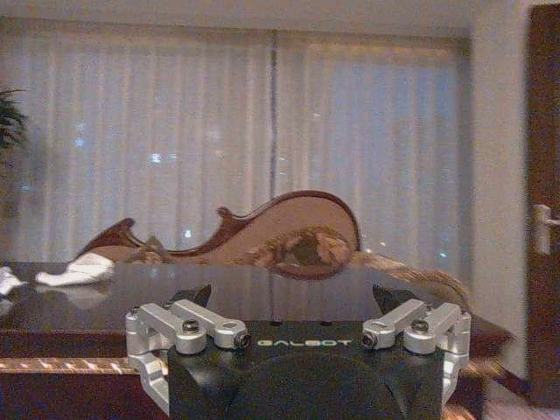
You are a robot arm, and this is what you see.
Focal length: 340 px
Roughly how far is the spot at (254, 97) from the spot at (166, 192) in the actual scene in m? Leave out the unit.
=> 1.01
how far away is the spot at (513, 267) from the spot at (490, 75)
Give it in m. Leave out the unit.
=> 1.17
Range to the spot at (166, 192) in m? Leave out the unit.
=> 2.64
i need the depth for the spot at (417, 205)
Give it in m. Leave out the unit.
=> 2.74
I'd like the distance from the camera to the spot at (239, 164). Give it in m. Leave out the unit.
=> 2.67
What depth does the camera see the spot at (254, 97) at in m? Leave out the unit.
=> 2.70
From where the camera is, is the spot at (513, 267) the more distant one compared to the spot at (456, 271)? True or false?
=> False.
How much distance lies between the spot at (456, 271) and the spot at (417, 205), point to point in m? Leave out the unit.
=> 0.61
